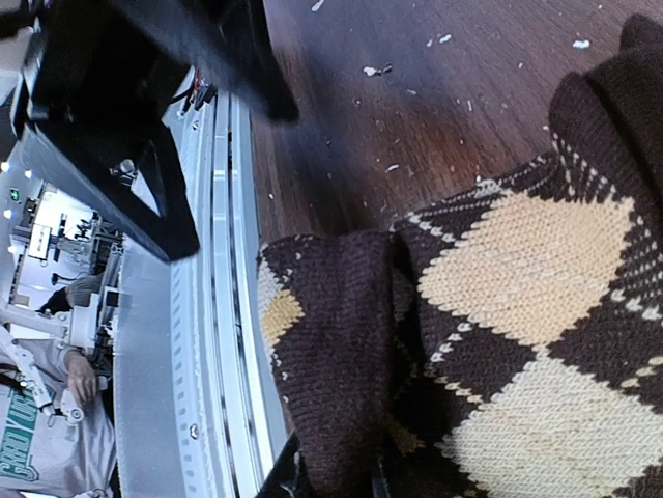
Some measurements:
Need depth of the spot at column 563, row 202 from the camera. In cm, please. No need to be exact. The depth is 6 cm.
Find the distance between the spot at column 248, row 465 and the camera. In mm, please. 143 mm from the camera.
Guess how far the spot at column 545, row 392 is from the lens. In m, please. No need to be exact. It's roughly 0.05 m from the lens.
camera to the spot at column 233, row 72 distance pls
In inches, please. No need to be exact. 3 in from the camera.
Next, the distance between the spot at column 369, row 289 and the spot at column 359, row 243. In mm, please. About 13 mm apart.
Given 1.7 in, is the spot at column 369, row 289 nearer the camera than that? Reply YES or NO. NO
